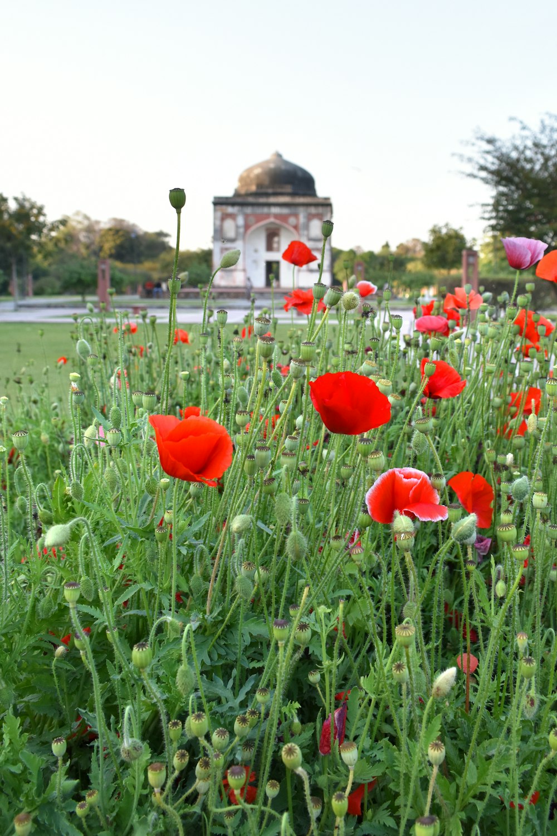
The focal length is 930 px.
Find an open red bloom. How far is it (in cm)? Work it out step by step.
Location: (349, 403)
Endpoints: (309, 387), (390, 418)
Span in the image = sqrt((390 - 309)^2 + (418 - 387)^2) = 87 px
Actual span ≈ 8.9 cm
Distance from the camera = focal length * actual span / span in the image = 930 * 8.9 / 87 = 95.1 cm
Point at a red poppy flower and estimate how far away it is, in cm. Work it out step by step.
Location: (192, 447)
Endpoints: (148, 421), (229, 466)
Span in the image = sqrt((229 - 148)^2 + (466 - 421)^2) = 93 px
Actual span ≈ 9.6 cm
Distance from the camera = focal length * actual span / span in the image = 930 * 9.6 / 93 = 96.0 cm
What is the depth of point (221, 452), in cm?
96.9
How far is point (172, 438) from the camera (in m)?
0.964
